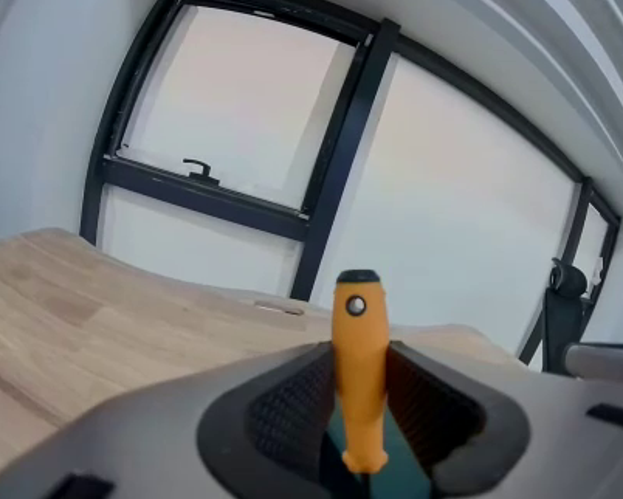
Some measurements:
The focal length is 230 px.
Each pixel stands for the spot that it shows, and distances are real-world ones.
What's the distance between point 457,208 and point 327,103? Roughly is fine. 719 mm
Which one is closer up, point 166,172 or point 355,383? It's point 355,383.
Work out how far point 457,366 is from the camera's viewpoint. Roughly is fine. Around 75 mm.
